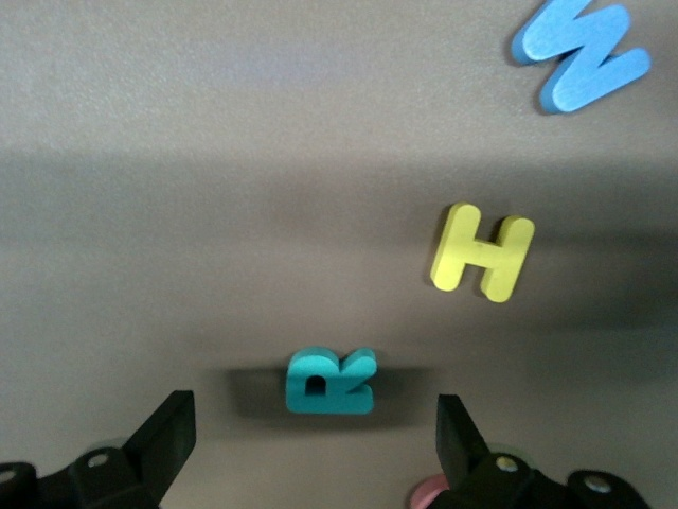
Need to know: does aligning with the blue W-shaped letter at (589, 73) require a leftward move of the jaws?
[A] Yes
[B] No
[B]
